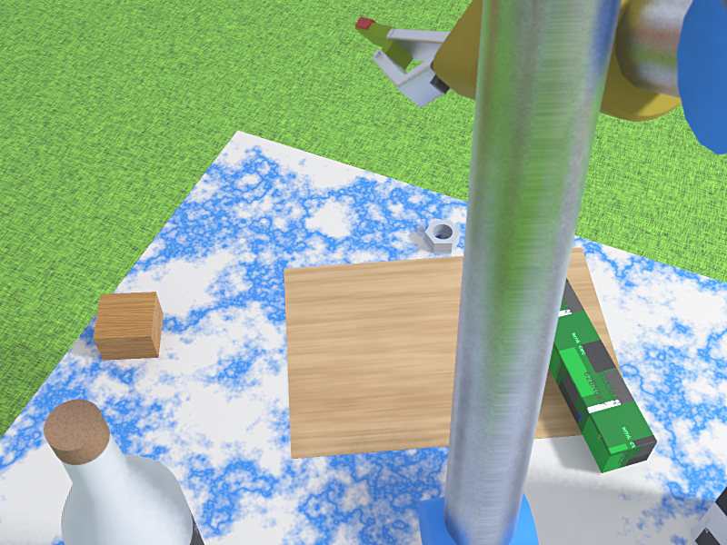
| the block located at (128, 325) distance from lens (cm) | 81 |
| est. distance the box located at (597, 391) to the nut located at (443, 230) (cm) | 25 |
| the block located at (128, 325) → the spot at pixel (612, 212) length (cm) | 145 |
